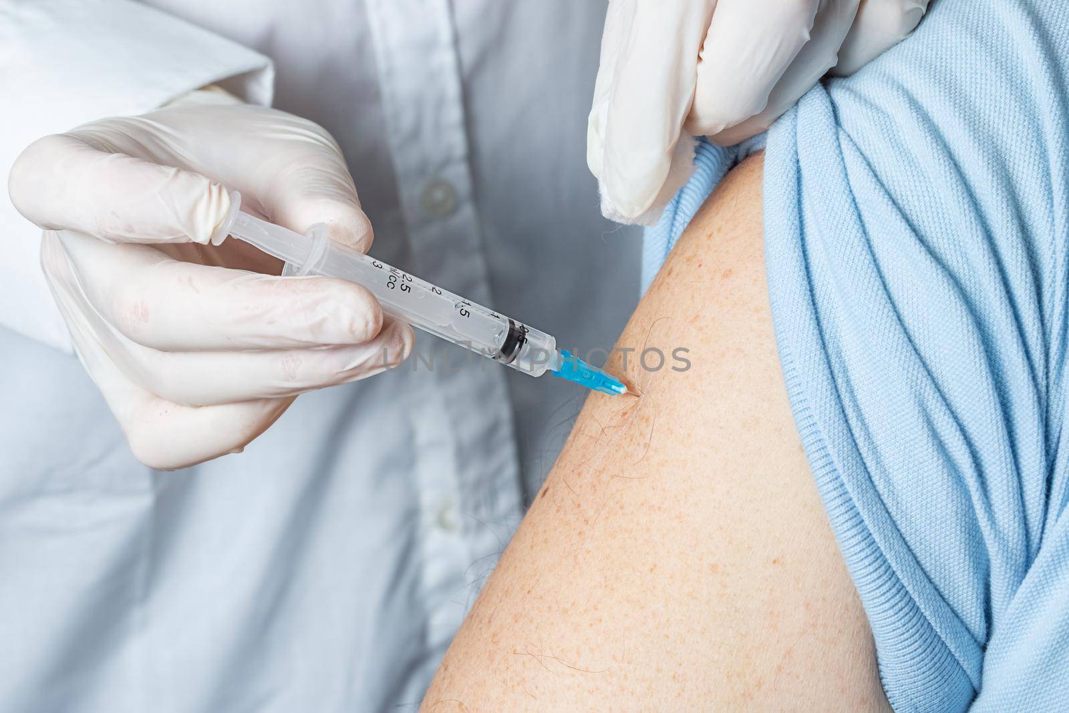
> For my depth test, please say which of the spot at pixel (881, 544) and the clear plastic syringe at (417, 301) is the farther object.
The clear plastic syringe at (417, 301).
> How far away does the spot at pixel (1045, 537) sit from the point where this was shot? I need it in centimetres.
21.0 cm.
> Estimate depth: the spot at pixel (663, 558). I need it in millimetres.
227 mm.
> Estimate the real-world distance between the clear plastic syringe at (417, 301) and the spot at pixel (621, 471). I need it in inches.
2.6 in.
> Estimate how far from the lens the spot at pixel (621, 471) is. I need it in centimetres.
23.9 cm.
